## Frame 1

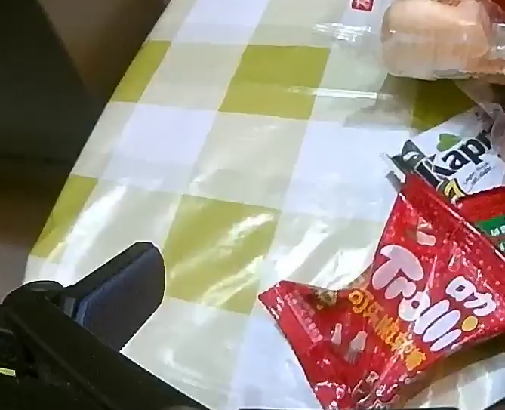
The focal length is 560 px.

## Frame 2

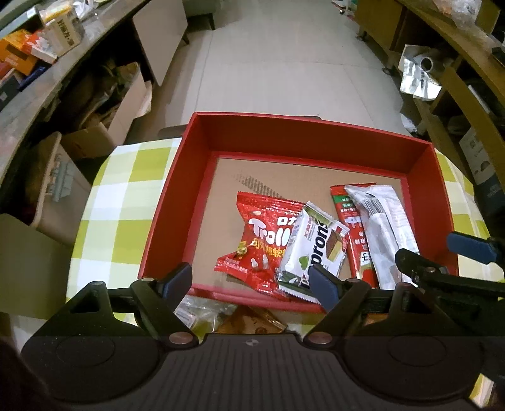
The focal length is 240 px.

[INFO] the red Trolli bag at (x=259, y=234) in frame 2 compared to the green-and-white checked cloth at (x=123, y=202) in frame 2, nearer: the red Trolli bag
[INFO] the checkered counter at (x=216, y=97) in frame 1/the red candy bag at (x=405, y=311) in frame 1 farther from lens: the checkered counter
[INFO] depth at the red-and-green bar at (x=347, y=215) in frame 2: 0.246 m
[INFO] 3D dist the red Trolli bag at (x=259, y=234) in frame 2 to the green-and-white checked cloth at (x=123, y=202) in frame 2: 0.194 m
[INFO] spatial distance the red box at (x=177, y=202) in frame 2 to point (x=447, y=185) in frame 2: 0.381 m
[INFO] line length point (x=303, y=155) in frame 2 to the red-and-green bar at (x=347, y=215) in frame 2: 0.095 m
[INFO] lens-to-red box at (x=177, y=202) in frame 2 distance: 0.229 m
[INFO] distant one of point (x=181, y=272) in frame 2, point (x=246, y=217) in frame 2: point (x=246, y=217) in frame 2
